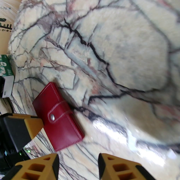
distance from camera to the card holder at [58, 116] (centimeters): 17.2
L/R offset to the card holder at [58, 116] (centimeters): left: 3.4
